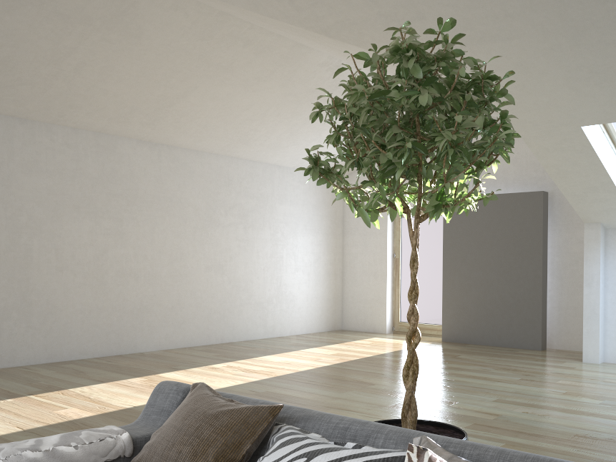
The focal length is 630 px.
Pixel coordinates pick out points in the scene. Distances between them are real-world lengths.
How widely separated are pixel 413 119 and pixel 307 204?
864 cm

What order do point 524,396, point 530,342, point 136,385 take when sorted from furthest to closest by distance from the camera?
point 530,342 → point 136,385 → point 524,396

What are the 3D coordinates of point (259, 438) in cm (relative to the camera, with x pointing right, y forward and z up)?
(-15, 197, -65)

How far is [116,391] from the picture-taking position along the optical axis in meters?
5.83

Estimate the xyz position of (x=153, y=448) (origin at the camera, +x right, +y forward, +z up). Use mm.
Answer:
(-509, 2104, -720)

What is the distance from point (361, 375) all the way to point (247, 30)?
3.85 m

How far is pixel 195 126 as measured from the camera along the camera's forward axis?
336 inches

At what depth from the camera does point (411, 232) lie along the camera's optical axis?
2.30m

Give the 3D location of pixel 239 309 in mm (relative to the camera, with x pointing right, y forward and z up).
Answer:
(-1034, 9661, -1190)

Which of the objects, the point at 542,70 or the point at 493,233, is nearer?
the point at 542,70

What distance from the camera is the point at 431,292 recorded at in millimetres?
10451

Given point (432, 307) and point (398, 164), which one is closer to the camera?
point (398, 164)

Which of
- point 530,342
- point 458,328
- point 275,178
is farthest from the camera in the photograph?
point 275,178

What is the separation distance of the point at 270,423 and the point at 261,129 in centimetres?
742

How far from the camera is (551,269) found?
29.1 feet

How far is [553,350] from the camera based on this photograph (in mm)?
8667

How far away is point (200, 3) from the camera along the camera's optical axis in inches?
251

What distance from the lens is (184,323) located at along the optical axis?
8927 millimetres

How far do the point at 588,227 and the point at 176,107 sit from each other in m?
5.26

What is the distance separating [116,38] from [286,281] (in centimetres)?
497

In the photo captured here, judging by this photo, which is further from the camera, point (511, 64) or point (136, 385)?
point (136, 385)

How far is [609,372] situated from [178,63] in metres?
5.85

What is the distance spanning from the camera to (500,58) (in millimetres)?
5269
